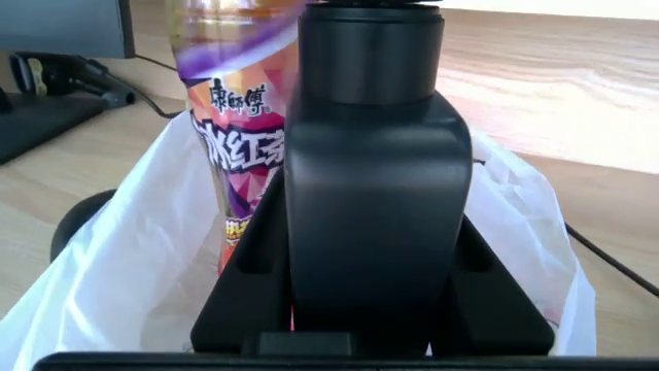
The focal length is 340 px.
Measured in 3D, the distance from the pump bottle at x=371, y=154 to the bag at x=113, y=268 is 14.9 centimeters.
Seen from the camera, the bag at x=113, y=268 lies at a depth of 15.5 centimeters.
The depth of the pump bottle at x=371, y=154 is 5.9 centimeters.
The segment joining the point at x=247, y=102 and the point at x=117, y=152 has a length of 33.8 centimeters.
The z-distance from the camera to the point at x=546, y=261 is 19.5 centimeters.
